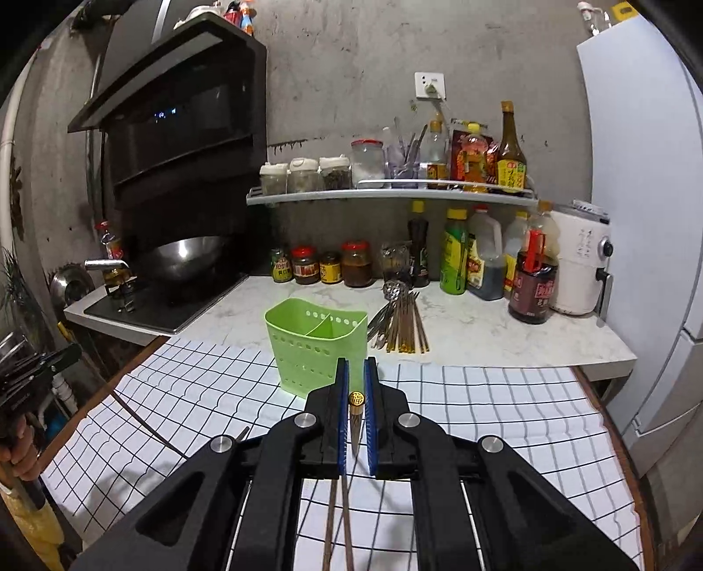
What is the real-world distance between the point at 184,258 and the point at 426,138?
0.890 meters

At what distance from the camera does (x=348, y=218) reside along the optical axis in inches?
31.50

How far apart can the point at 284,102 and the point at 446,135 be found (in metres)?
0.508

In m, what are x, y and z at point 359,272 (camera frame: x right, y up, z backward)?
(0.015, 0.081, -0.788)

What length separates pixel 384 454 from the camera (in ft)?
0.206

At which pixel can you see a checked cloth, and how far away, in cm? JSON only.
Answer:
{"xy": [483, 404], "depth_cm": 36.7}

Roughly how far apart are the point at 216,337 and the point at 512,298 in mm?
726

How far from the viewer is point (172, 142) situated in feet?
2.320

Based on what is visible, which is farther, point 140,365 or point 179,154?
point 179,154

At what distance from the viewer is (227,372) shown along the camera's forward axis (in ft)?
1.506

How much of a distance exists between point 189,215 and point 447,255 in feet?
3.010

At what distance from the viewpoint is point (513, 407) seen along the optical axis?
35.0 centimetres

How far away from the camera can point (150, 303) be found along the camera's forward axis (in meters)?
0.735

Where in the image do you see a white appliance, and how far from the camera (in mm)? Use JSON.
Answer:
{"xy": [580, 264], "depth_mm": 506}

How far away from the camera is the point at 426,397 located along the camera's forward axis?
15.62 inches

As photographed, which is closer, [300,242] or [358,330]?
[358,330]

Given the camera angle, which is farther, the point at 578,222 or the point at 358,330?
the point at 578,222

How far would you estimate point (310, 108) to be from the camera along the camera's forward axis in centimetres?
66.9

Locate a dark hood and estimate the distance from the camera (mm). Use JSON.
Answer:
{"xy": [176, 110], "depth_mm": 645}

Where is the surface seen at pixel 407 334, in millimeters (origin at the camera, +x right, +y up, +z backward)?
(112, -71, -563)
